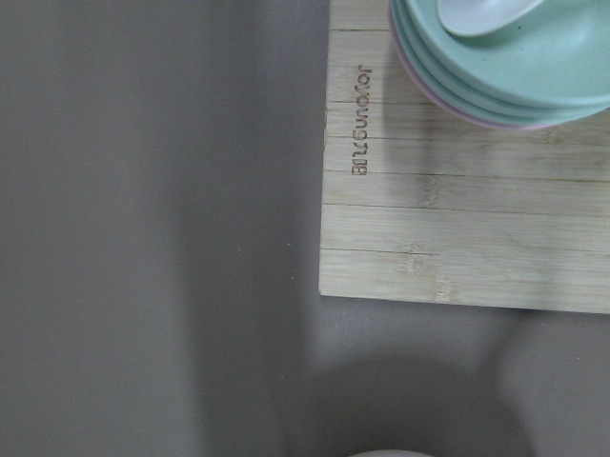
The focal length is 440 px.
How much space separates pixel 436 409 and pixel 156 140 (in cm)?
28.3

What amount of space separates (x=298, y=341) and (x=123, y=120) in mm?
207

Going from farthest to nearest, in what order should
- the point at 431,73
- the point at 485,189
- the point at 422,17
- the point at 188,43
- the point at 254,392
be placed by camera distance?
the point at 254,392 > the point at 188,43 > the point at 485,189 > the point at 431,73 > the point at 422,17

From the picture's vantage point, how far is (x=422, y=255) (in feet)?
0.964

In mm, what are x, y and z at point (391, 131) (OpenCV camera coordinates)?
(55, -62, 286)

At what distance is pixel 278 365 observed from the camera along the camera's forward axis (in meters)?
0.330

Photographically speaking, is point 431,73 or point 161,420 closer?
point 431,73

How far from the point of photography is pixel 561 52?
0.211 metres

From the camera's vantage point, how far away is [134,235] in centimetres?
33.0

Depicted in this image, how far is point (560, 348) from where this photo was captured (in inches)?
12.04

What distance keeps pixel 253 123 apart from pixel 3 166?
197 mm

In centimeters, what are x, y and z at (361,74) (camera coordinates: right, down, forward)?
(3.6, -9.8, 28.4)

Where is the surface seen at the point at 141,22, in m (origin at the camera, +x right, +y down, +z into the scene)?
(-0.116, -0.145, 0.311)

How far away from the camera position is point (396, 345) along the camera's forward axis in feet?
1.045

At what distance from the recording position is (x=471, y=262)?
29.1 centimetres

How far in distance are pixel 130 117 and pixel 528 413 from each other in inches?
14.07

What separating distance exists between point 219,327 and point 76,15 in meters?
0.249

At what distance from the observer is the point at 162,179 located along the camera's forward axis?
32.3cm

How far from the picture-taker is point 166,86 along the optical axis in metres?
0.315

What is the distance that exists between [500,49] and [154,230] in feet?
0.831

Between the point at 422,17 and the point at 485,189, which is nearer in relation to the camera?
the point at 422,17

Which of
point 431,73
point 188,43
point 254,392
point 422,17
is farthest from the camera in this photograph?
point 254,392

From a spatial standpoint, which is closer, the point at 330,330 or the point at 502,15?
the point at 502,15
